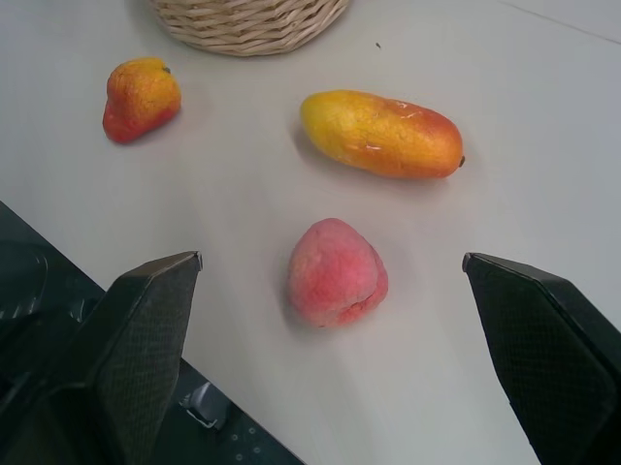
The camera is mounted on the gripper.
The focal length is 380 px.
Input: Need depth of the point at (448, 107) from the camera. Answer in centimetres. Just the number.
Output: 29.9
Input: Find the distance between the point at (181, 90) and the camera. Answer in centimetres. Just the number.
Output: 33.6
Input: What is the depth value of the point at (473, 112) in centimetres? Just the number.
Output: 29.4
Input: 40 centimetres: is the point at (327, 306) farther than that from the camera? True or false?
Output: false
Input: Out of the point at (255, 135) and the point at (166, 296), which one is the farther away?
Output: point at (255, 135)
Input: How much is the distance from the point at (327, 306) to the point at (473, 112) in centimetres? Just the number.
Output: 20.0
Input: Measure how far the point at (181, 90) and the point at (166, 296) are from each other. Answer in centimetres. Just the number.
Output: 30.3
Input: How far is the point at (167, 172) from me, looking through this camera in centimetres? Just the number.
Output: 30.6
